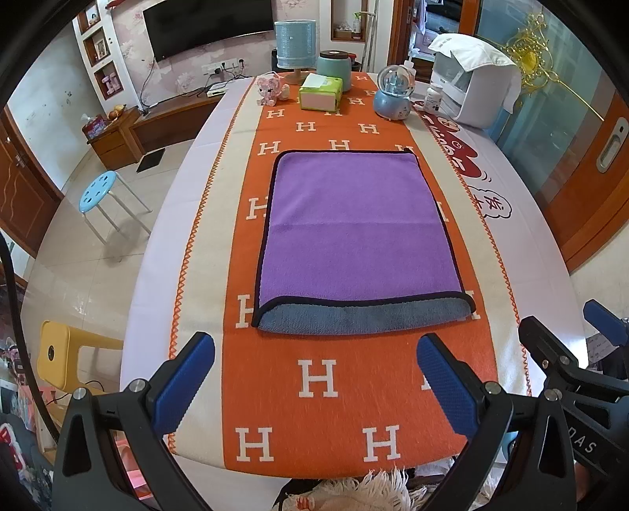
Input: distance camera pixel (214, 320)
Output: Approximately 0.298 m
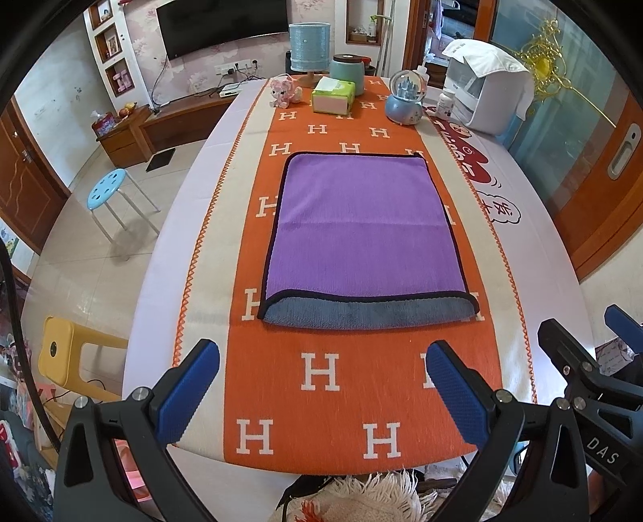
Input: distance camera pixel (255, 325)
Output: Approximately 0.307 m
